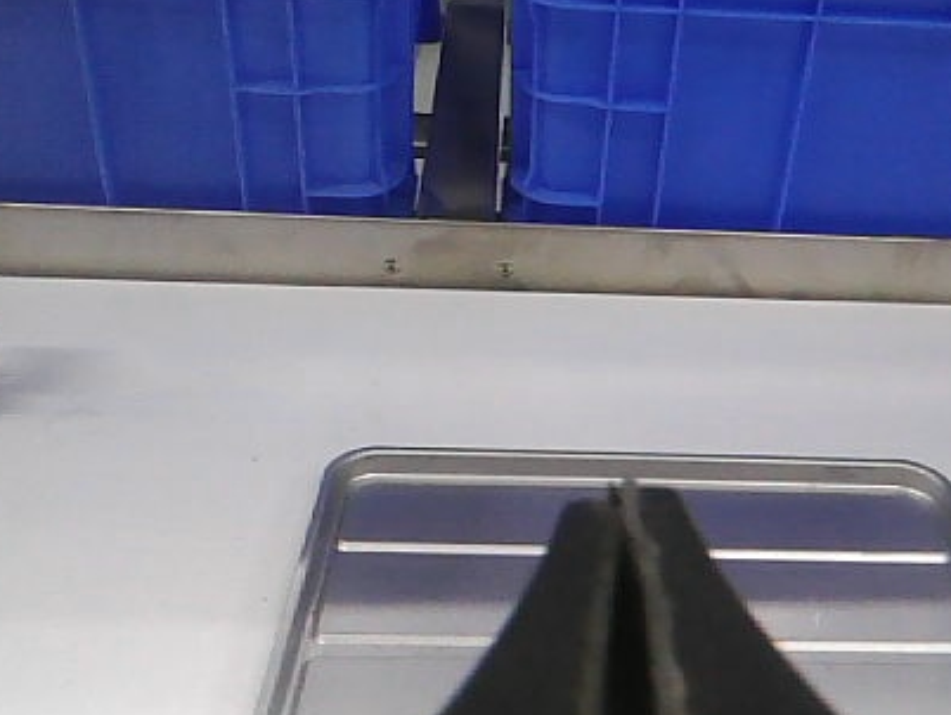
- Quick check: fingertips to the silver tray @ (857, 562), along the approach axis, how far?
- Approximately 25.4 centimeters.
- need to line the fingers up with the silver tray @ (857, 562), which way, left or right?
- Pretty sure it's right.
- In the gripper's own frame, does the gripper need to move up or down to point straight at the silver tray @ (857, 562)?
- The gripper should go down.
